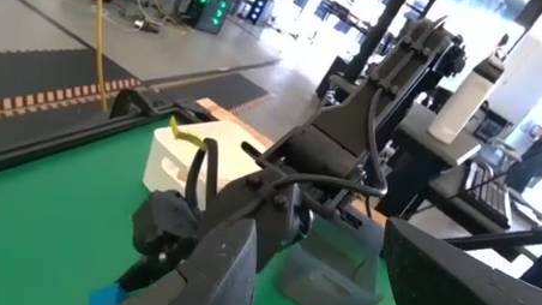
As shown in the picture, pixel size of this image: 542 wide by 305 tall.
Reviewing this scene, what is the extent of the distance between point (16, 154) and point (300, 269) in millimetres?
375

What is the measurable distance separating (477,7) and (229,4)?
3.891 m

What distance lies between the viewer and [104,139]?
61.4 centimetres

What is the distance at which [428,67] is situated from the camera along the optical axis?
418mm

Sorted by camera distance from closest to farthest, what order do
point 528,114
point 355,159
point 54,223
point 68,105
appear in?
point 355,159 < point 54,223 < point 68,105 < point 528,114

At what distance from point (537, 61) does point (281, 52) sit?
3.105m

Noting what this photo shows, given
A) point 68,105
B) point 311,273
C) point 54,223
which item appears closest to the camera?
point 54,223

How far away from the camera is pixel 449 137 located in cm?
113.0

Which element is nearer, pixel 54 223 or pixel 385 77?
pixel 385 77

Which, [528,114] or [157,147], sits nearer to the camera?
[157,147]

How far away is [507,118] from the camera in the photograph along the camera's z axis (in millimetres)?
4742

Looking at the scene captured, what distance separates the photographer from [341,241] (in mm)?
656

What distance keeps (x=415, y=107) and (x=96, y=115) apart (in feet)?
5.493

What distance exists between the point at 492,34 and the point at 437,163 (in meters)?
0.616

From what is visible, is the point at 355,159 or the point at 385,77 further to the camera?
the point at 385,77

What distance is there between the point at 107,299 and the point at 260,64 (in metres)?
4.353

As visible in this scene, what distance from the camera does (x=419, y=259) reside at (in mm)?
81

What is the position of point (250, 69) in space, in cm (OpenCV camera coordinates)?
(-22.3, -89.5, 425.8)

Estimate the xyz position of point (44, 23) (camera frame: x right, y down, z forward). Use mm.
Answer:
(-1581, -900, 2807)

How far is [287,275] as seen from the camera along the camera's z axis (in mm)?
502

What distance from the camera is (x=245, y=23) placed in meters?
5.396

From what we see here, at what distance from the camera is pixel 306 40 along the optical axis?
16.338 ft

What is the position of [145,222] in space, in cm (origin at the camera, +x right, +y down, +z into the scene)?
(-10.4, 5.9, 32.4)
